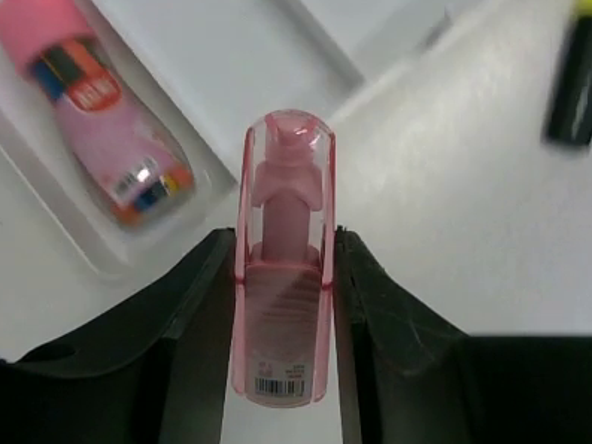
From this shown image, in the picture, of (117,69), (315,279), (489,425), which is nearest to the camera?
(489,425)

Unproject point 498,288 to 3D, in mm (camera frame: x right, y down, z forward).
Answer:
(109, 35, 317)

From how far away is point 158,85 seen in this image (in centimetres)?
31.1

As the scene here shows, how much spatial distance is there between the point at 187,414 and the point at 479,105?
0.272 metres

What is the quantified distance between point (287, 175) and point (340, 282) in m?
0.039

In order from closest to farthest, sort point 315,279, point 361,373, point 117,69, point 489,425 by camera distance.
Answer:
point 489,425
point 361,373
point 315,279
point 117,69

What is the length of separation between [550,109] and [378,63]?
9.9 cm

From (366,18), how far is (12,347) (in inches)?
10.23

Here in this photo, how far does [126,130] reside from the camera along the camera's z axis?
271mm

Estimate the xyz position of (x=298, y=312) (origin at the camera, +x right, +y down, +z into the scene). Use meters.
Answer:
(0.001, 0.021, 0.138)

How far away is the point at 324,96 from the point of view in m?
0.311

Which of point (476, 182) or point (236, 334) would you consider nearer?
point (236, 334)

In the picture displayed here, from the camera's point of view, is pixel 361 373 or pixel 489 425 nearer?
pixel 489 425

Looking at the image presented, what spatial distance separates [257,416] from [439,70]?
0.690 ft

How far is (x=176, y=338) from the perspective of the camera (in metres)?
0.081

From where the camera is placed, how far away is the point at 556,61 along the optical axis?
313 millimetres

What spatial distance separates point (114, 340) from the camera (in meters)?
0.080

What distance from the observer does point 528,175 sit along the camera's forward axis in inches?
12.40

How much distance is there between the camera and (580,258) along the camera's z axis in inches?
12.44

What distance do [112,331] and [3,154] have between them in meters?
0.273

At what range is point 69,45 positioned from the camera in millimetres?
274

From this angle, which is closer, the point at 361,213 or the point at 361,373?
the point at 361,373

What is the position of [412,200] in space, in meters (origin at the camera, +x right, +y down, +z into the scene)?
(0.063, -0.012, 0.316)
